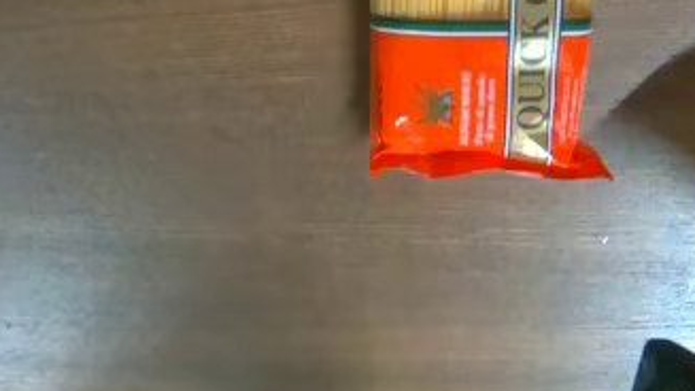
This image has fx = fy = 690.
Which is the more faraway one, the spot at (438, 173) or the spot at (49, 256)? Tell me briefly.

I think the spot at (49, 256).

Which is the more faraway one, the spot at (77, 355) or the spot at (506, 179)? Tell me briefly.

I think the spot at (77, 355).

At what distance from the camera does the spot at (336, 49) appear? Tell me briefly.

Its depth is about 11.3 inches.

